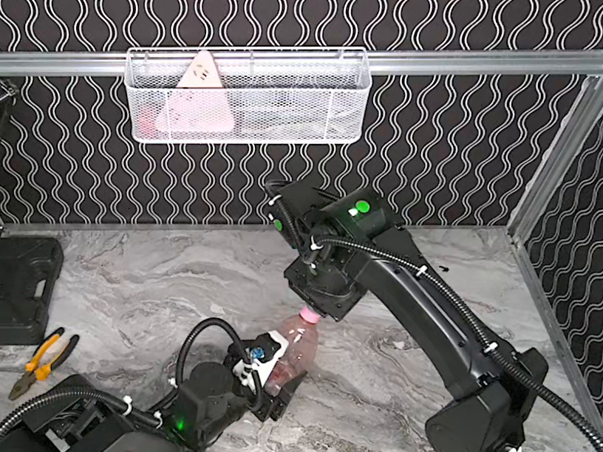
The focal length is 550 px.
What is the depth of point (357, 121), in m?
0.941
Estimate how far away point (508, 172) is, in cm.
115.2
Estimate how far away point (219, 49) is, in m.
0.963
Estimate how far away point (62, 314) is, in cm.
109.1
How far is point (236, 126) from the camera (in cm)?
91.7
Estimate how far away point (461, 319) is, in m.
0.538
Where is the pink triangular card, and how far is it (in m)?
(199, 103), 0.899 m
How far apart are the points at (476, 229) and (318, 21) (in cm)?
60.4
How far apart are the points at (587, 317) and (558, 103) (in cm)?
40.5
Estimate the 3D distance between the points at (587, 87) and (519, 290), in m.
0.394
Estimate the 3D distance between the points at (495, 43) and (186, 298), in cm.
71.9
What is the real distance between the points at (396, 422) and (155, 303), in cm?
50.1
